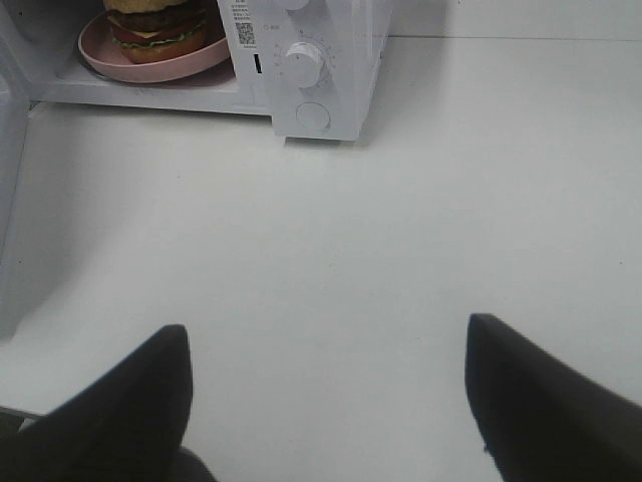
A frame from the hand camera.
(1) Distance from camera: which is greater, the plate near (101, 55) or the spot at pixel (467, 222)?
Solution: The plate near (101, 55).
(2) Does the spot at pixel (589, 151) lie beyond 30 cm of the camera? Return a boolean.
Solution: True
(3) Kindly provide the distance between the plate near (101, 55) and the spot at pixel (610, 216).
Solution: 55.8 cm.
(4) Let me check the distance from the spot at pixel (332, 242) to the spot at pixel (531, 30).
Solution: 42.0 cm.
